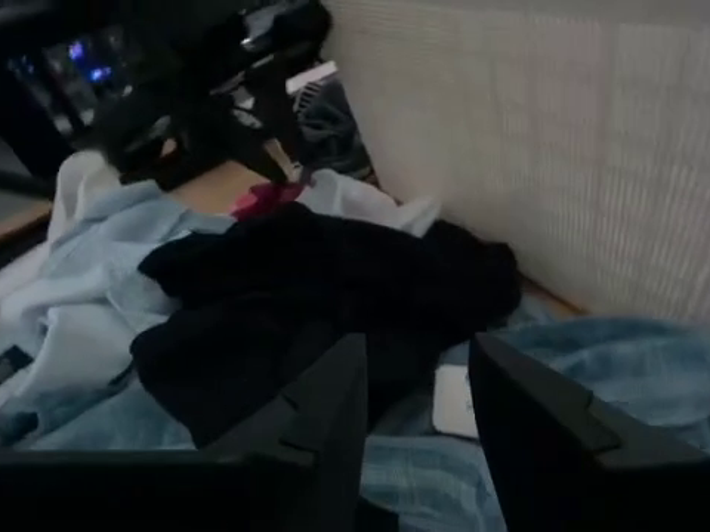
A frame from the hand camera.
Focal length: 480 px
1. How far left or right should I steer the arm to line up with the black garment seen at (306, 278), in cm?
left by 4.4 cm
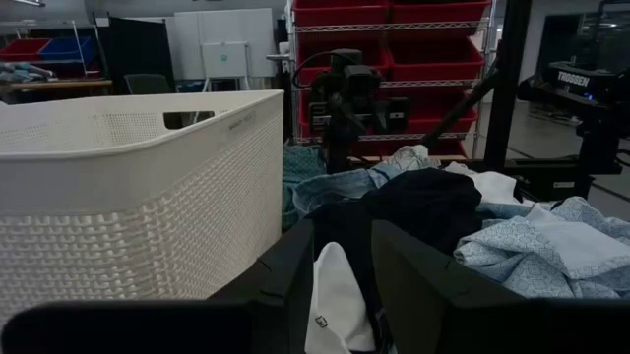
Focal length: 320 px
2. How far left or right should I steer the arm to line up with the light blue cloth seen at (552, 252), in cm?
right by 15.4 cm
